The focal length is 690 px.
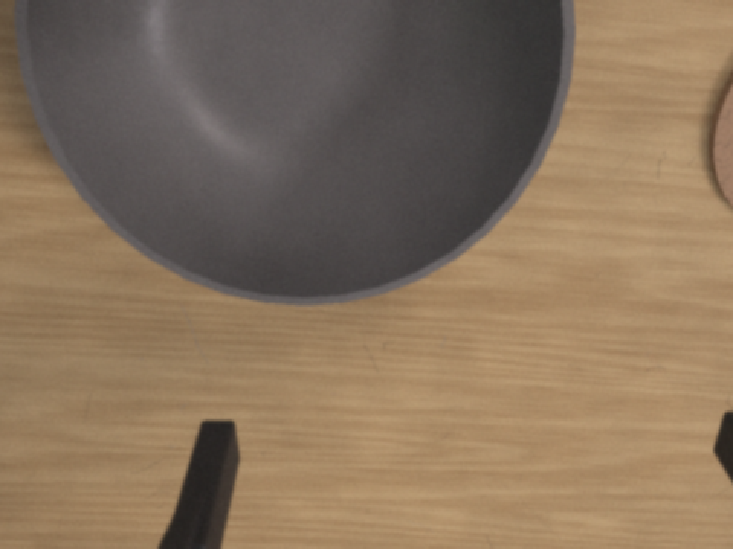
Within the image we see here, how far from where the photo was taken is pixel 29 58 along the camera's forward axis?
0.177m

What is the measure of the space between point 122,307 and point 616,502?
0.250 m

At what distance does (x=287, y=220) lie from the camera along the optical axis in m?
0.235

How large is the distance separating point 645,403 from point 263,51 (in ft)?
0.728

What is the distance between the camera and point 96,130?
0.669ft

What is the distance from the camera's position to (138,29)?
207mm

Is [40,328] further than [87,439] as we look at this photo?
No

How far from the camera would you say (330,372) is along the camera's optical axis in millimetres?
292

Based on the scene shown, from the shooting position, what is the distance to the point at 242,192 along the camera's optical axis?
0.765 feet

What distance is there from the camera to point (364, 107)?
231 millimetres

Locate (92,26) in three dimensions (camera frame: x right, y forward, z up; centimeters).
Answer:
(-7.8, 19.6, 7.0)

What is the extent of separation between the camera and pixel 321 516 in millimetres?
336

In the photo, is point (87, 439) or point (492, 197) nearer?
point (492, 197)

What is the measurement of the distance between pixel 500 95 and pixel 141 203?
0.115 m

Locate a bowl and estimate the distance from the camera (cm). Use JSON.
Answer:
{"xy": [298, 130], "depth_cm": 23.4}

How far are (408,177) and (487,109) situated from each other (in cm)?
3.5

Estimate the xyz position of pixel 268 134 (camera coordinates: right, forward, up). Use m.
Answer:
(-0.033, 0.234, 0.047)
